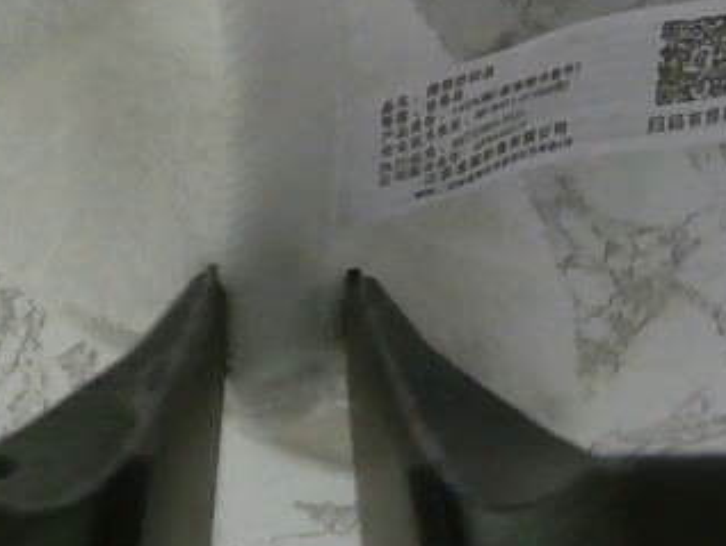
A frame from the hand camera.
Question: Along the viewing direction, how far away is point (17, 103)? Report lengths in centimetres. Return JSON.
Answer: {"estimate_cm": 16.1}

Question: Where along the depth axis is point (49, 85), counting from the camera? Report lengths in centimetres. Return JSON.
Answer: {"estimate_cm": 15.8}

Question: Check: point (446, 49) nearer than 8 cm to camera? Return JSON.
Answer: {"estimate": false}

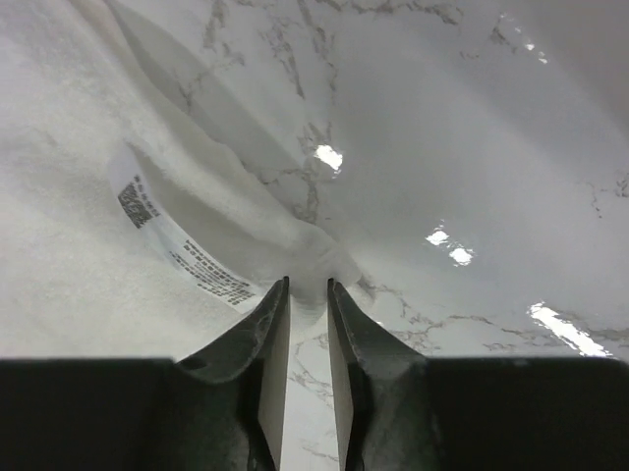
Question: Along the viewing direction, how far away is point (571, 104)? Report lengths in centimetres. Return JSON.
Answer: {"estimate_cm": 11.5}

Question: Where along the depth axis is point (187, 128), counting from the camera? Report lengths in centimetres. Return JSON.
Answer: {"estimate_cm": 15.3}

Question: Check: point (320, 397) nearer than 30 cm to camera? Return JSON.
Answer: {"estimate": true}

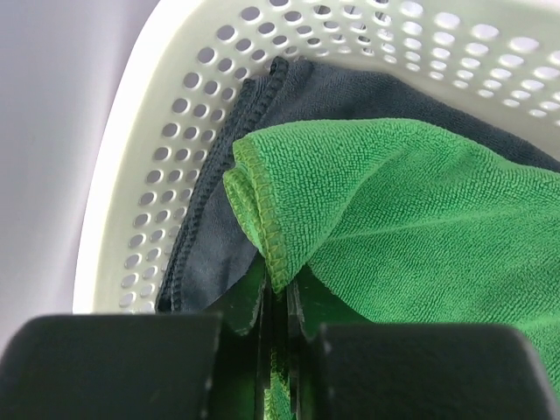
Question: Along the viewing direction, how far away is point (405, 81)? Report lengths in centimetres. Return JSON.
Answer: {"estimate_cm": 15.4}

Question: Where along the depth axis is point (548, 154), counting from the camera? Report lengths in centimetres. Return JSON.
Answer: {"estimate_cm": 14.7}

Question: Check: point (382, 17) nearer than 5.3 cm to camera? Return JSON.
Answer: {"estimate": false}

